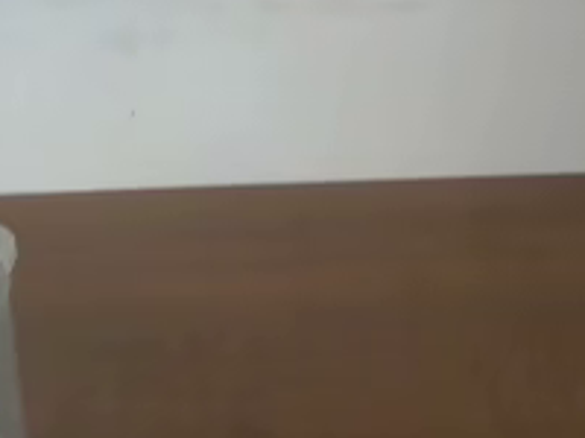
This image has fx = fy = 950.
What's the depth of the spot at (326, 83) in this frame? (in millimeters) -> 608 mm, roughly.
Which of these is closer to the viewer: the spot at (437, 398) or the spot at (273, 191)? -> It's the spot at (437, 398).
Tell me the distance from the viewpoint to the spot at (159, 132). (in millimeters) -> It's roughly 619 mm from the lens.
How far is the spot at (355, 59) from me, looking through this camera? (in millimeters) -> Its depth is about 602 mm.
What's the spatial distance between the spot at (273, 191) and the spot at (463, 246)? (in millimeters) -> Estimated: 138 mm.
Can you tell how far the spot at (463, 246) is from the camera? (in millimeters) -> 545 mm or so.
